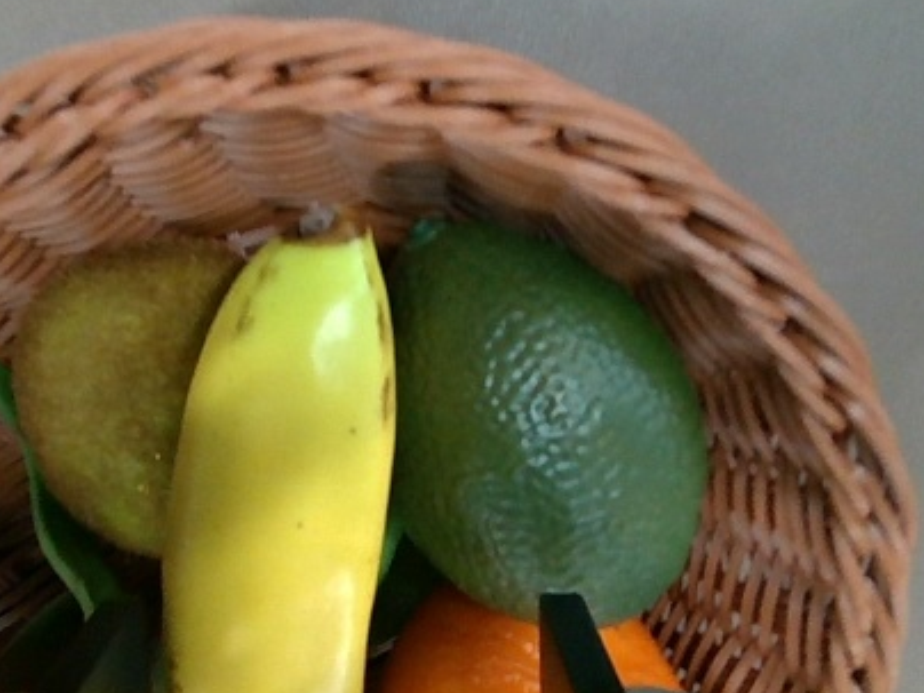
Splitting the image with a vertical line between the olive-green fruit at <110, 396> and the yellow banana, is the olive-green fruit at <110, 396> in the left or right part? left
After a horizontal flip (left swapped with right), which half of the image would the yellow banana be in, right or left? right
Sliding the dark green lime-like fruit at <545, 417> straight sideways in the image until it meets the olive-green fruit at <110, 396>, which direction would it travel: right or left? left
